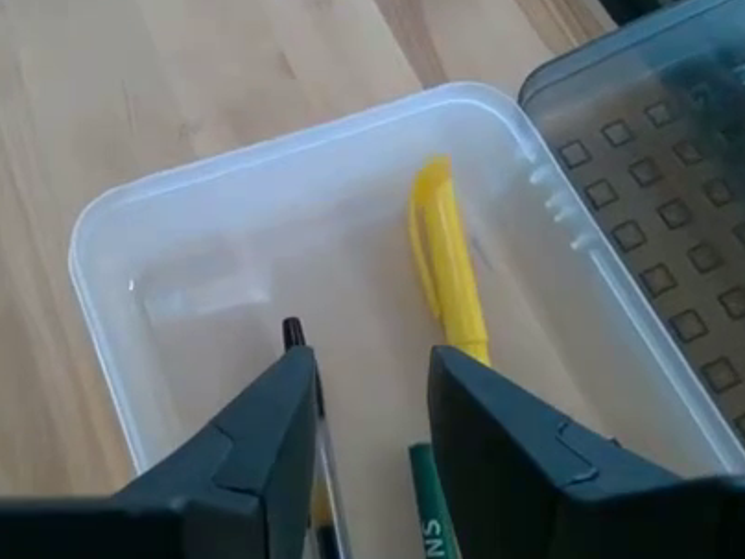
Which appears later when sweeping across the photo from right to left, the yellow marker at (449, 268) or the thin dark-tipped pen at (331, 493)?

The thin dark-tipped pen

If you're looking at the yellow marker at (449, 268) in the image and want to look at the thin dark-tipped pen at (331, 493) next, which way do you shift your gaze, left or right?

Left

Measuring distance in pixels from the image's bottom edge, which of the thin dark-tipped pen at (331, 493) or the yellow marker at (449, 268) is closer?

The thin dark-tipped pen

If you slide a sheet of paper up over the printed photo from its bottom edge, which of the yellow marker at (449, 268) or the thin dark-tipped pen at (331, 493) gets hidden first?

The thin dark-tipped pen

